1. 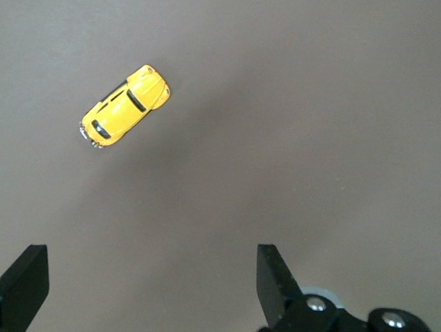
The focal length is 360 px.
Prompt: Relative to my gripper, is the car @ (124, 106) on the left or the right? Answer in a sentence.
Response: For alignment with the car @ (124, 106), the direction of travel is left.

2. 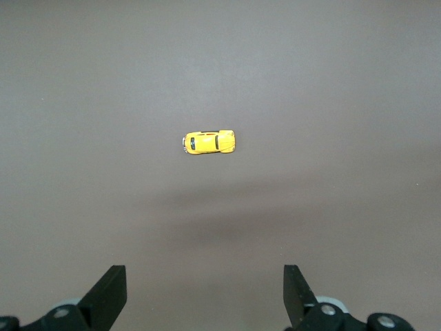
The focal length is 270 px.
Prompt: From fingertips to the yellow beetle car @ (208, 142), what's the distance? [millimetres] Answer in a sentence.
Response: The separation between the fingertips and the yellow beetle car @ (208, 142) measures 407 mm.

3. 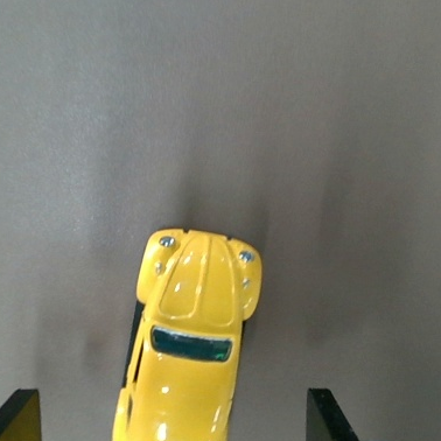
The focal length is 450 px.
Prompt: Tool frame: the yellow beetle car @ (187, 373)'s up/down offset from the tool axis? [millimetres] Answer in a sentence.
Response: The gripper-frame vertical offset from the gripper line to the yellow beetle car @ (187, 373) comes out to 9 mm up.

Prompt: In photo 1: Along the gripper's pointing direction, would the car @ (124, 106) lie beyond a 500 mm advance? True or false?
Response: false

